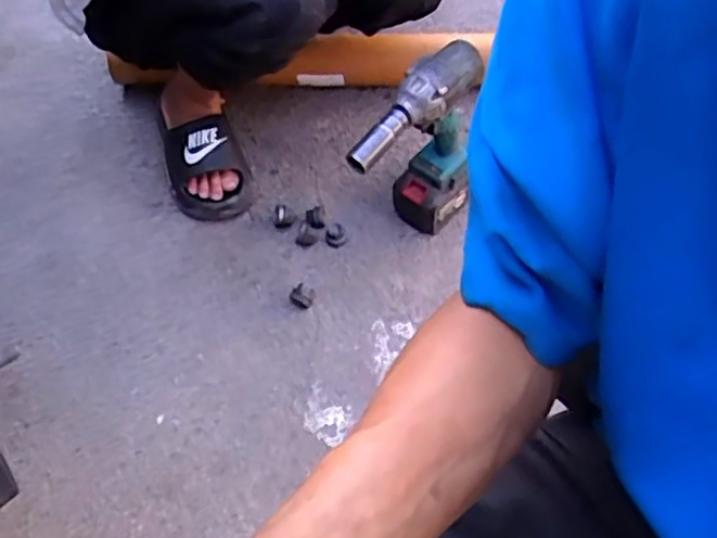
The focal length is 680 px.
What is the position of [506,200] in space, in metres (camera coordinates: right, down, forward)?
(0.076, -0.035, 0.350)

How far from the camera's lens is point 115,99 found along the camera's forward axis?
1.183 meters

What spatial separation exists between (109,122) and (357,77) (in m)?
0.426

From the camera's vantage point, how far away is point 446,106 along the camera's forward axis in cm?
78.4

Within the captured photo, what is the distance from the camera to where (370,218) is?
98.8 centimetres

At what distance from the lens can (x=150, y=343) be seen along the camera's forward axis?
0.908 metres

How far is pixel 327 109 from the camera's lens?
114.0 cm

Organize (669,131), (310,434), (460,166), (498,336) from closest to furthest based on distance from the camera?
(669,131) < (498,336) < (310,434) < (460,166)

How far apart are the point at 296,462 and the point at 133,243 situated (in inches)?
16.52

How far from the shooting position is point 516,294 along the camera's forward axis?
355mm

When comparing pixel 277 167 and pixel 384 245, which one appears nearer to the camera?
pixel 384 245

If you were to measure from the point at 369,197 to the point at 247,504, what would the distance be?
1.519 feet

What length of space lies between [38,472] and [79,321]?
21.0 cm

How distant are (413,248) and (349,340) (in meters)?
0.171

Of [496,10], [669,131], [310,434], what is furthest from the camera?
[496,10]

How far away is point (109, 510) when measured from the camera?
0.790 m

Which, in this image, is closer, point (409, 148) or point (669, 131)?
point (669, 131)

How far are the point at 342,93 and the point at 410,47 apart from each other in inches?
5.44

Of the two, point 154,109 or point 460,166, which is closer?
point 460,166

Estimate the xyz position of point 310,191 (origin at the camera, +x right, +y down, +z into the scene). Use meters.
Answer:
(-0.073, -0.119, 1.040)

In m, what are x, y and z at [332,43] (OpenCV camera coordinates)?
(-0.042, -0.364, 1.100)

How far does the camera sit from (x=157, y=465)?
81.6cm

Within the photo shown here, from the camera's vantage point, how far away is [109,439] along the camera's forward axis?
2.750 feet
